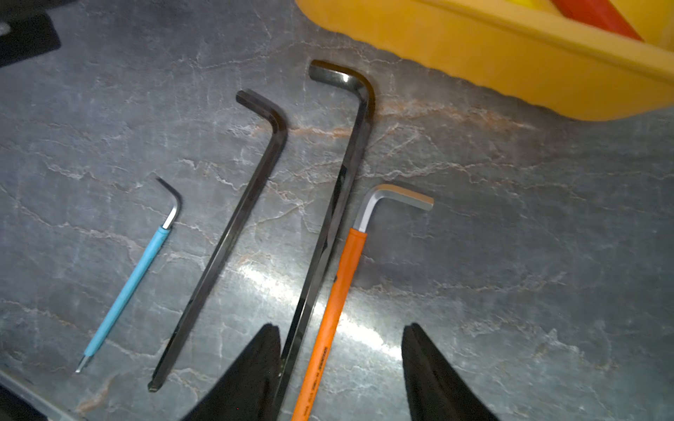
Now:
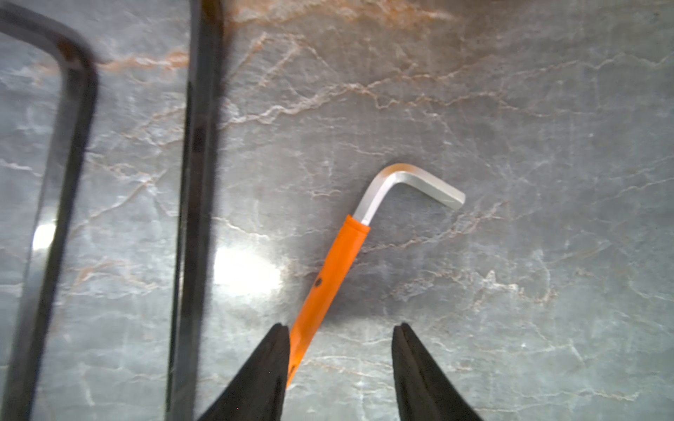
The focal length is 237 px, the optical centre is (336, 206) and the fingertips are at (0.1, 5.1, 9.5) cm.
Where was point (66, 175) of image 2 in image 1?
[251, 192]
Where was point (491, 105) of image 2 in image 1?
[563, 194]
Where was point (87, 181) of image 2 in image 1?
[262, 198]
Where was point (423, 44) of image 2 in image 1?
[511, 144]
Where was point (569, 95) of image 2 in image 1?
[634, 197]
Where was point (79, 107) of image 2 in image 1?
[271, 152]
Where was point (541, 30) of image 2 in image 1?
[609, 145]
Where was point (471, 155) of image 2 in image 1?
[542, 229]
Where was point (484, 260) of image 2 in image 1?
[548, 317]
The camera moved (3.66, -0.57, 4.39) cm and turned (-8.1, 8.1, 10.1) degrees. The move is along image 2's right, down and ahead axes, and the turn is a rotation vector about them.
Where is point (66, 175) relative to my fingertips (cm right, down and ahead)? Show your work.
Same point in image 1: (251, 192)
Lens distortion: small
With the camera's turn undone = (251, 192) rotated by (8.1, -8.1, -10.1) degrees = (205, 176)
Disparity in x = 205 - 66 = 139 px
Pixels from centre = 205 - 336 = -131 px
Depth = (focal length * move right - pixels from centre * move ahead) / disparity = (237 * 3.66 - (-131) * 4.39) / 139 = (867.42 - (-575.09)) / 139 = 1442.51 / 139 = 10.4 cm
Right of the camera = (x - centre x) * depth / focal length = (66 - 336) * 10.4 / 237 = -11.8 cm
Down from the camera = (y - centre y) * depth / focal length = (175 - 206) * 10.4 / 237 = -1.4 cm
Offset = (right, down, depth) - fingertips = (-11.8, -1.4, 10.4) - (0.1, 5.1, 9.5) = (-11.9, -6.5, 0.9) cm
Between the fingers? no
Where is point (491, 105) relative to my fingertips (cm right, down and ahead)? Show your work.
Same point in image 1: (563, 194)
Lens distortion: small, but non-square pixels can throw off triangulation
Depth by eye: about 10.6 cm
Right of the camera: about 6.9 cm
Down from the camera: about -4.2 cm
Offset = (right, down, depth) - fingertips = (6.9, -4.2, 10.6) - (0.1, 5.1, 9.5) = (6.8, -9.3, 1.1) cm
Between the fingers? no
